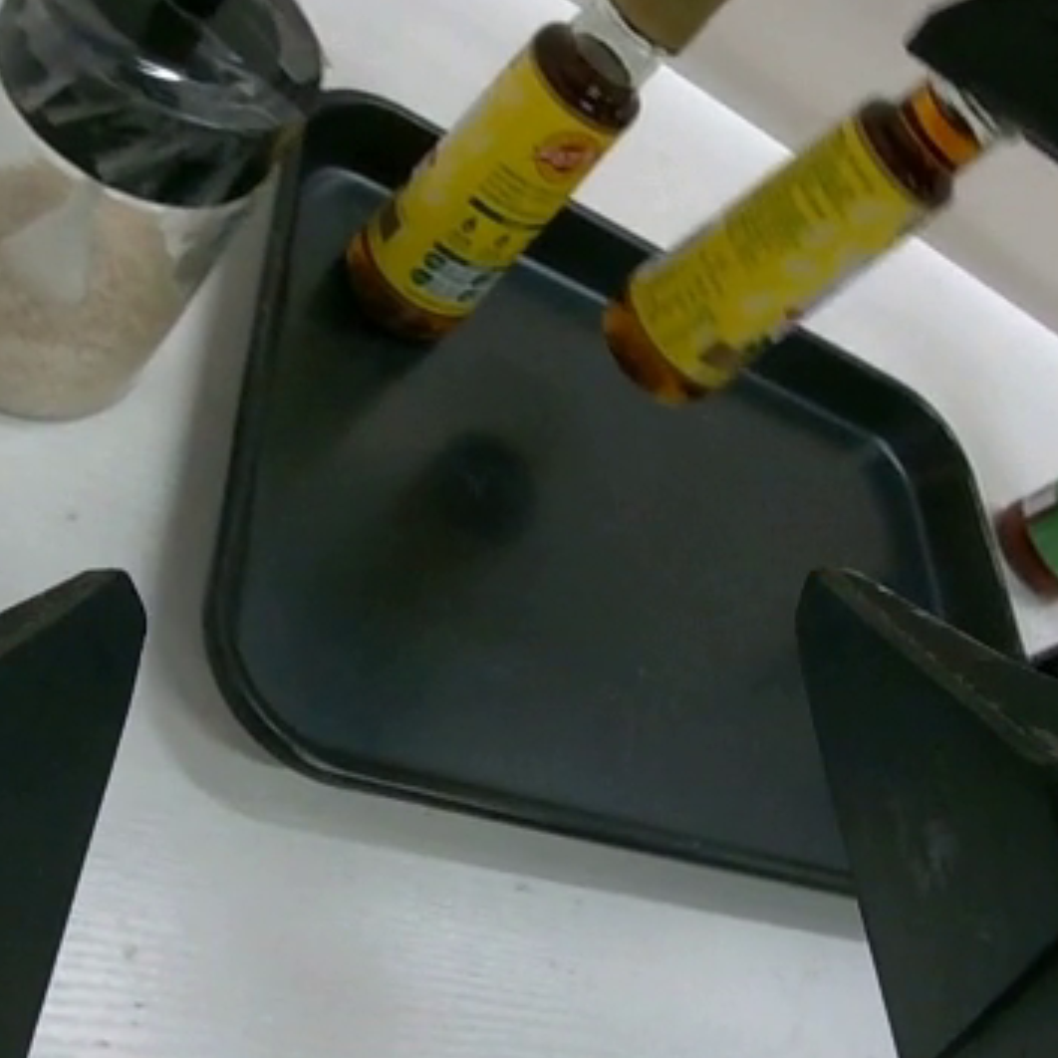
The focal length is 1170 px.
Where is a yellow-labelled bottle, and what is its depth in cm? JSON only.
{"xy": [527, 144], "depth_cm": 32.1}
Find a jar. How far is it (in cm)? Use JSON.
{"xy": [127, 121], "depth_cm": 21.6}
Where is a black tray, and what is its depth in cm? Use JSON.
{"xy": [506, 584], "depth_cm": 35.6}
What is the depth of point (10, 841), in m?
0.112
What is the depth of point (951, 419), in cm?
59.8
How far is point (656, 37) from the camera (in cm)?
29.8
